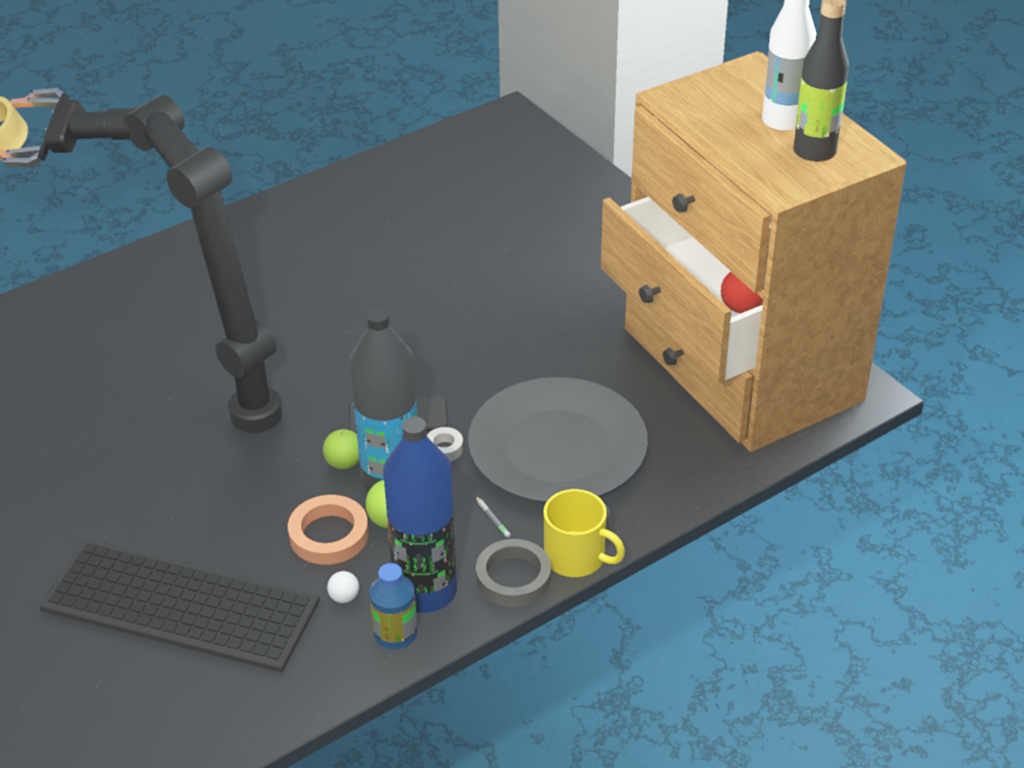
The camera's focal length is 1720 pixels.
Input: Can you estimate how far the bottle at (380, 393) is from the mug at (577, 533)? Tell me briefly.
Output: From the mug at (577, 533) to the bottle at (380, 393) it is 0.33 m.
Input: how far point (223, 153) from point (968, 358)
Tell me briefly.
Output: The vector from point (223, 153) to point (968, 358) has a length of 1.96 m.
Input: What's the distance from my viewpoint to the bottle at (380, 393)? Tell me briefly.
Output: Seen from the camera, the bottle at (380, 393) lies at a depth of 2.36 m.
